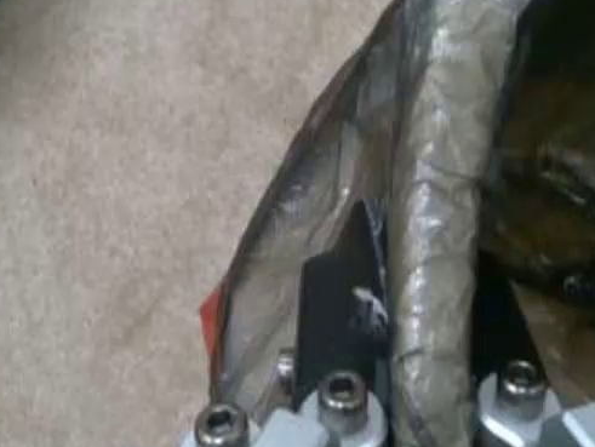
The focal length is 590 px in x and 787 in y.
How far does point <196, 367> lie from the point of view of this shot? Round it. around 43 cm
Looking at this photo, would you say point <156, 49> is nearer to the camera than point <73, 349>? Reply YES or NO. NO
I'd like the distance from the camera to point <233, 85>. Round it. around 54 cm
